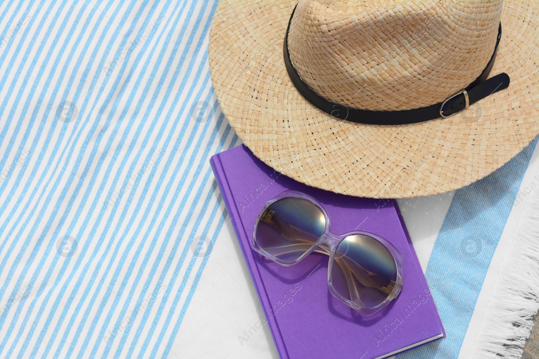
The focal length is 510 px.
(1) Where along the depth axis is the black leather strap at x=405, y=115, counting from the camera? [mm] Digits only.
Solution: 439
(2) For my lab report, what is the width of the sunglasses lens at x=363, y=271? [mm] Digits only.
Solution: 66
(3) longest dimension the sunglasses at x=346, y=252
[mm] Digits only.
Solution: 142
(4) what is distance of the sunglasses at x=346, y=252 to the camera
[mm] Digits only.
Solution: 455
(5) The length of the sunglasses frame at x=331, y=248 is what? [mm] Digits only.
Solution: 144
(6) The sunglasses at x=346, y=252 to the sunglasses lens at x=363, y=271, how far? [mm] Digits only.
Solution: 22
